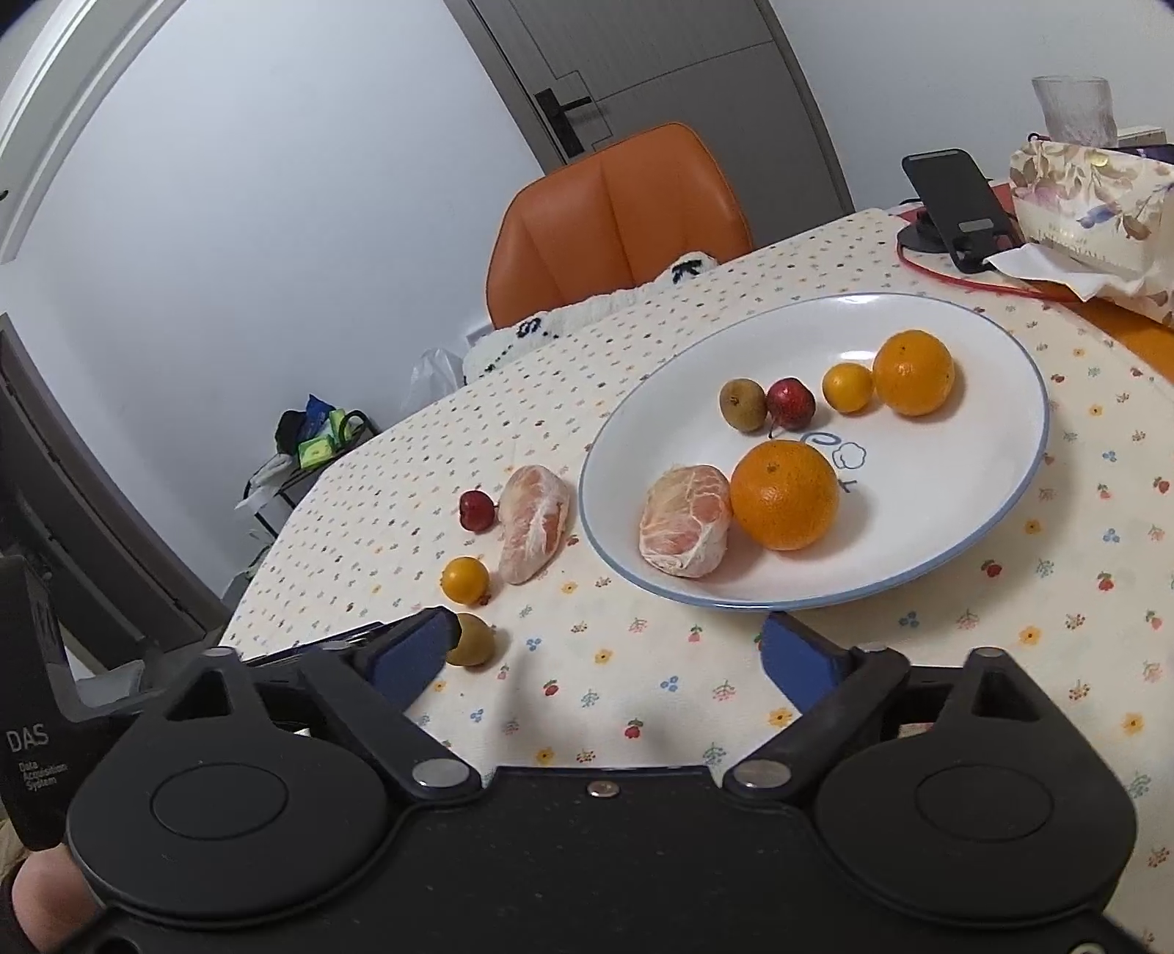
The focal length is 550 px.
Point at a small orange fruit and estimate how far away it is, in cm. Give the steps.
Pixel: (784, 492)
Endpoints: (784, 440), (784, 550)
Size in pixels = 550 - 440 = 110 px
Actual size: about 4.0 cm
Distance = focal length * actual size / size in pixels = 550 * 4.0 / 110 = 20.0 cm
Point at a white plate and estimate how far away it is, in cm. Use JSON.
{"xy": [927, 485], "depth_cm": 19.2}
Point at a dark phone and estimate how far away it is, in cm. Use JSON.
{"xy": [972, 223], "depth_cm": 30.1}
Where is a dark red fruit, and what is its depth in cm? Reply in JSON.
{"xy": [789, 398], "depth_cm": 24.6}
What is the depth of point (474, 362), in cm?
89.3
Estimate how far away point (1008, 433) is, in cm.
16.4
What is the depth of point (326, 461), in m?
1.784
